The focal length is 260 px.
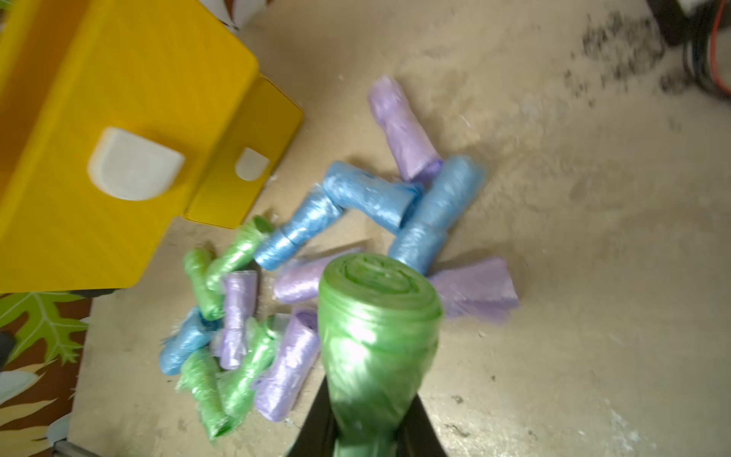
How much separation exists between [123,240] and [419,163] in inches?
8.76

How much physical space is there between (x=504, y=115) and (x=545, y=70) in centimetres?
4.6

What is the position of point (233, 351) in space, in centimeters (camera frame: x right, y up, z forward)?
(-15.4, -13.6, 30.1)

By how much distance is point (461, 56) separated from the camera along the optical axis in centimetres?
25.9

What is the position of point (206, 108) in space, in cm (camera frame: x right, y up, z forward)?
(-9.9, 6.9, 16.0)

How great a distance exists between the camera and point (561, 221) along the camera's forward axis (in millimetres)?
195

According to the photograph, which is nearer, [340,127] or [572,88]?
[572,88]

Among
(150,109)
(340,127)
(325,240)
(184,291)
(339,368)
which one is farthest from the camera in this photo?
(184,291)

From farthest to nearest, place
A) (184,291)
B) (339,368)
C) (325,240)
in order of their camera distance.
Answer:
(184,291) → (325,240) → (339,368)

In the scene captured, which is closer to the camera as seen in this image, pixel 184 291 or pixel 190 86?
pixel 190 86

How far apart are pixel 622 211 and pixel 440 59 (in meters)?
0.20

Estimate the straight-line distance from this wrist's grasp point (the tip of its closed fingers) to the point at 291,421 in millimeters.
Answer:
248

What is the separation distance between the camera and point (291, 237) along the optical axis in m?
0.29

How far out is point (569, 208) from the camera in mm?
194

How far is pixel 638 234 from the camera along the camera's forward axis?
17.4 centimetres

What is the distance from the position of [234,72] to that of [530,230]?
0.23m

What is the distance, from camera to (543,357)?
0.19 meters

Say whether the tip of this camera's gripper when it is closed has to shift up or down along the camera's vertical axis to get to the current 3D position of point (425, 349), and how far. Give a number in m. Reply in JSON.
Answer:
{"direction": "up", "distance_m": 0.023}

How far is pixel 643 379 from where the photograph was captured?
16.1 centimetres

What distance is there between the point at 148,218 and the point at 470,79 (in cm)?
29.0

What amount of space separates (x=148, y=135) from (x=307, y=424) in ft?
0.55

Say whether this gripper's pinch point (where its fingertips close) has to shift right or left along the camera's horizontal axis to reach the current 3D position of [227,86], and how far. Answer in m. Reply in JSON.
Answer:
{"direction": "left", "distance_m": 0.087}

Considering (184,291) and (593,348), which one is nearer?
(593,348)

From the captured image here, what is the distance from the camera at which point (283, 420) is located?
0.932 ft

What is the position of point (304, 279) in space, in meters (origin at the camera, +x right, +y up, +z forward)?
(-0.061, -0.050, 0.263)

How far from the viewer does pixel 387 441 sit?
2.59 inches

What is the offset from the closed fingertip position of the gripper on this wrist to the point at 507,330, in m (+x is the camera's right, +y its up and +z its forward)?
(0.110, -0.024, 0.103)
